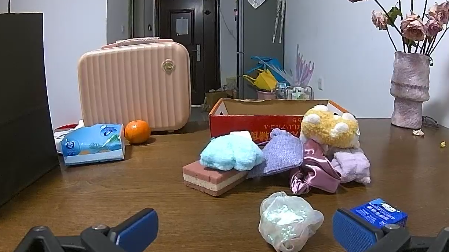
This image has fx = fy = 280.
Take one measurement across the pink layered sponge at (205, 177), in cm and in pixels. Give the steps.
Real span ≈ 8.5 cm
Opposite edges: (182, 172), (236, 185)
Span in pixels = sqrt((236 - 182)^2 + (185 - 172)^2) = 56 px
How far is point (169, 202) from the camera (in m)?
0.378
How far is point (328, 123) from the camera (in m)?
0.442
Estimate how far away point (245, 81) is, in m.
3.212
